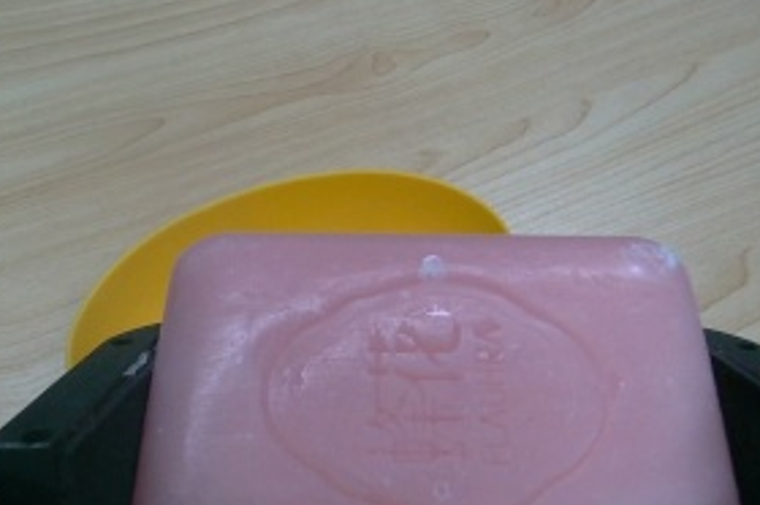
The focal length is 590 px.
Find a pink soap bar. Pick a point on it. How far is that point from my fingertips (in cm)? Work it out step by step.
Where the fingertips would meet: pixel (414, 359), depth ≈ 11.4 cm
Pink soap bar: pixel (432, 454), depth ≈ 7.3 cm
Ahead = object depth − fingertip depth = 7.3 − 11.4 = -4.1 cm
Right of the fingertips ≈ -0.1 cm
Down from the fingertips ≈ 0.9 cm
Total distance = √(ahead² + right² + down²) = √((-4.1)² + (-0.1)² + 0.9²) = 4.2 cm
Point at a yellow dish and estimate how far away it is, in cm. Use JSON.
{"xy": [354, 202], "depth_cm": 18.7}
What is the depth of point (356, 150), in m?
0.258
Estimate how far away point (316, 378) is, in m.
0.076
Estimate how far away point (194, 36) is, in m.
0.284
